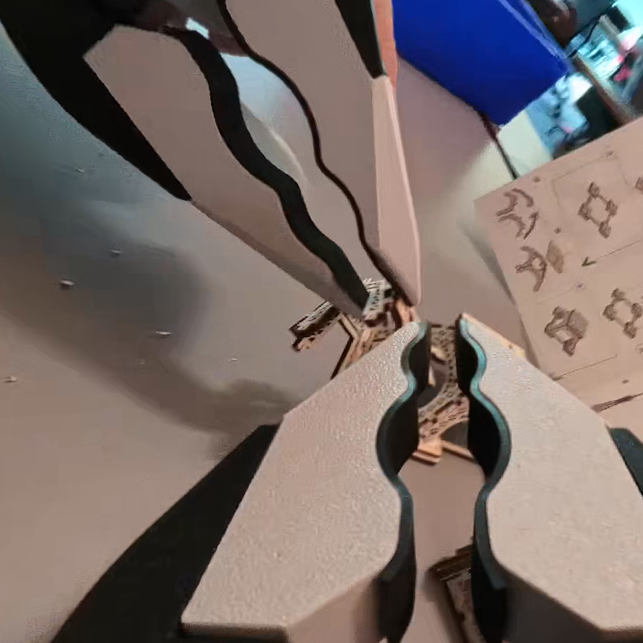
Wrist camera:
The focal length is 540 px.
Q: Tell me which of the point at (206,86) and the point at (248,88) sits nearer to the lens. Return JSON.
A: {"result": "point at (206,86)"}
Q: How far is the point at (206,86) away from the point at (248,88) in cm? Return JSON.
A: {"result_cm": 21.3}
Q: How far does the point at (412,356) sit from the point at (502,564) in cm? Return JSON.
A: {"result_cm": 5.7}
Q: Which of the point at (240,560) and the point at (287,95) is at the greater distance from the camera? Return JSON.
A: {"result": "point at (287,95)"}
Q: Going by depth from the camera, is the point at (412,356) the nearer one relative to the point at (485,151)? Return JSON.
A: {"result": true}
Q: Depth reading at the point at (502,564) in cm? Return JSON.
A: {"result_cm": 6.4}
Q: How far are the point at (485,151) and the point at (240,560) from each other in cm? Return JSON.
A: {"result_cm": 58.0}
